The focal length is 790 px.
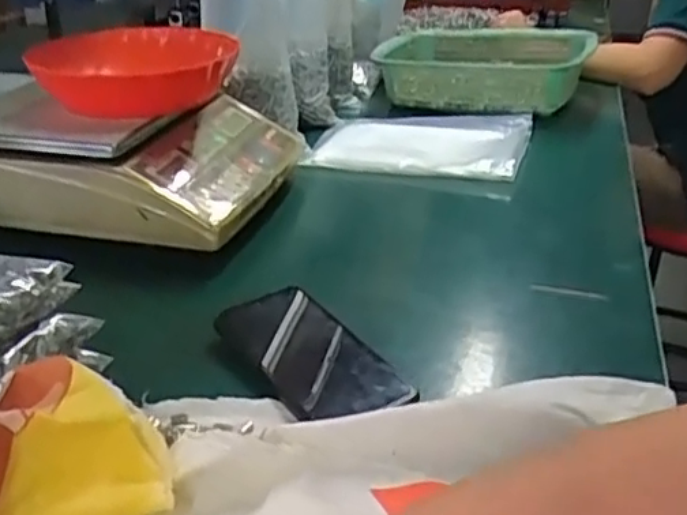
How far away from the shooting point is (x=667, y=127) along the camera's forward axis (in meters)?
1.274

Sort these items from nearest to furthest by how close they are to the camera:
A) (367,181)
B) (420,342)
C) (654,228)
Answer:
(420,342) → (367,181) → (654,228)

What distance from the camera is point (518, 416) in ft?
1.529

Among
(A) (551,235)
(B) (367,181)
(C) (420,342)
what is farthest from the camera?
(B) (367,181)

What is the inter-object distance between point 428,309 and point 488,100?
20.91 inches

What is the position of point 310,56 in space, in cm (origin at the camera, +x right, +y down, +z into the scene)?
(-4.4, -26.5, 103.5)

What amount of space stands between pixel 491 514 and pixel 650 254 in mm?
1371

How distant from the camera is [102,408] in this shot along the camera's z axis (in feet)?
1.428

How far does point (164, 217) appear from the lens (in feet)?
2.252

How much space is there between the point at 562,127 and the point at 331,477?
786 millimetres

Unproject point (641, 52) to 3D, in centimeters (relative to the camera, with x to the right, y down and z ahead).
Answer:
(42.1, -29.1, 113.3)

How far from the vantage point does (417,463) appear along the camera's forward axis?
0.460 metres

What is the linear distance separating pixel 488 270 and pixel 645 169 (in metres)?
0.813

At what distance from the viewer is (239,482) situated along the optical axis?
44.4 cm

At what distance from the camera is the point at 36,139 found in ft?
2.256

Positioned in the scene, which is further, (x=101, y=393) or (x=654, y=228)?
(x=654, y=228)

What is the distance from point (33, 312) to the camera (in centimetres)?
50.0

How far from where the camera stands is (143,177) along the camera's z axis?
0.688 meters

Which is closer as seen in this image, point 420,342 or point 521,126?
point 420,342

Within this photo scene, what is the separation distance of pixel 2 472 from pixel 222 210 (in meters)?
0.359

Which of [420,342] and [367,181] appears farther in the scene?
[367,181]

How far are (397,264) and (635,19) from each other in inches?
54.33

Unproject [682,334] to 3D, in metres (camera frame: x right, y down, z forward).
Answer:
(0.804, 0.183, 1.904)
